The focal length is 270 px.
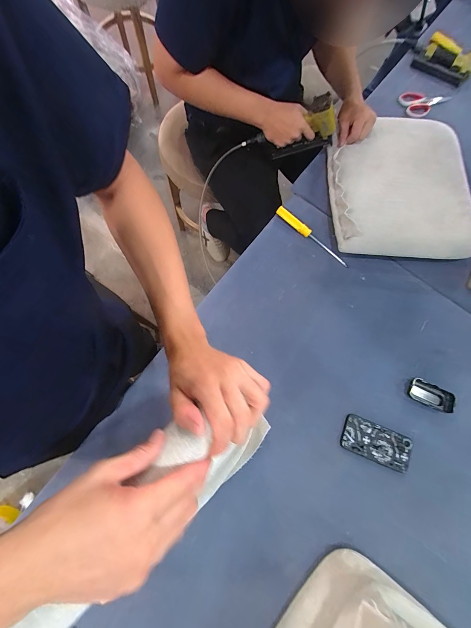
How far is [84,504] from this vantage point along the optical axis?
0.204 m

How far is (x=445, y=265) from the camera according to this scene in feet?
2.469

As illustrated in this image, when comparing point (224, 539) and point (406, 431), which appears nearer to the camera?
point (224, 539)

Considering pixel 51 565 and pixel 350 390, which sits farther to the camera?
pixel 350 390

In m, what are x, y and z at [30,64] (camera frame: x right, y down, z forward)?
(-0.139, -0.169, 0.185)

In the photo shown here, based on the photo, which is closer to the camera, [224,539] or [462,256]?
[224,539]

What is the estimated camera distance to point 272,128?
2.353 feet

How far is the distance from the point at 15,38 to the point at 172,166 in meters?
0.955

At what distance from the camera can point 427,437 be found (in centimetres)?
65.1

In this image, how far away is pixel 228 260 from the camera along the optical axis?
1482 mm

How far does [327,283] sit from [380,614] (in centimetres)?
62.9

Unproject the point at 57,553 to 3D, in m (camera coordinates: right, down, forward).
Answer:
(-0.121, 0.163, 0.186)

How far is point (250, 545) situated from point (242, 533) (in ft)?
0.089

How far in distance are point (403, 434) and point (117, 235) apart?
74.2cm

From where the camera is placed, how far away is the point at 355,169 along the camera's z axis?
75.0cm

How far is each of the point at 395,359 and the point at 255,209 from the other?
0.672 m

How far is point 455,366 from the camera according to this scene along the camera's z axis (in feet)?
2.267

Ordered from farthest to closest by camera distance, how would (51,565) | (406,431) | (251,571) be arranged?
(406,431) → (251,571) → (51,565)

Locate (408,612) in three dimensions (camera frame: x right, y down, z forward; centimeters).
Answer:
(30.4, 52.4, 47.9)

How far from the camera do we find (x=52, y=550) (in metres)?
0.186

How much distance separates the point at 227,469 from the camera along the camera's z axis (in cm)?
60.5

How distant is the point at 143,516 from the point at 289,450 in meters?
0.490

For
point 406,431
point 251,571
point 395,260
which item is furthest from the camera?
point 395,260
